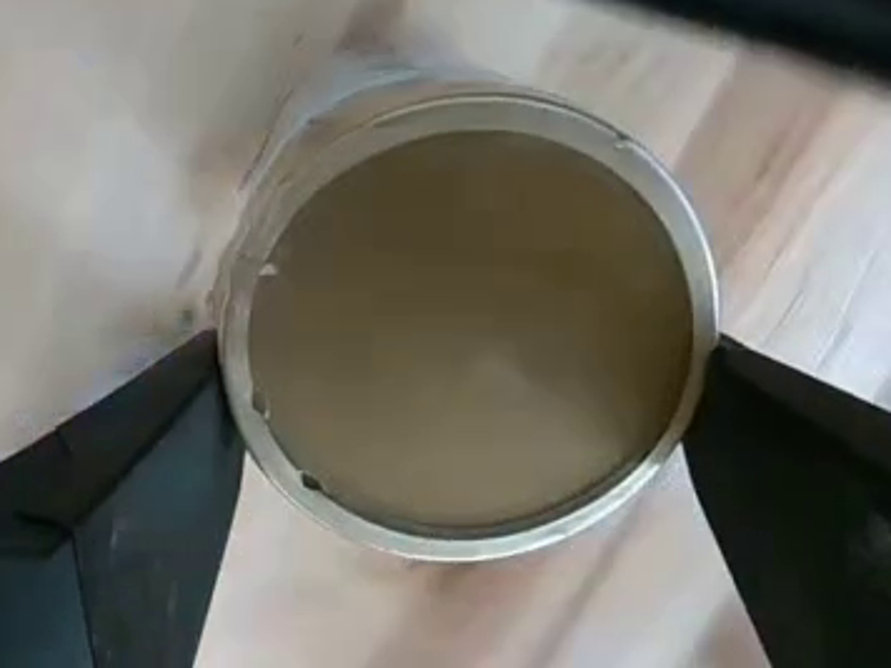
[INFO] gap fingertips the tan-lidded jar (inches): 0.5
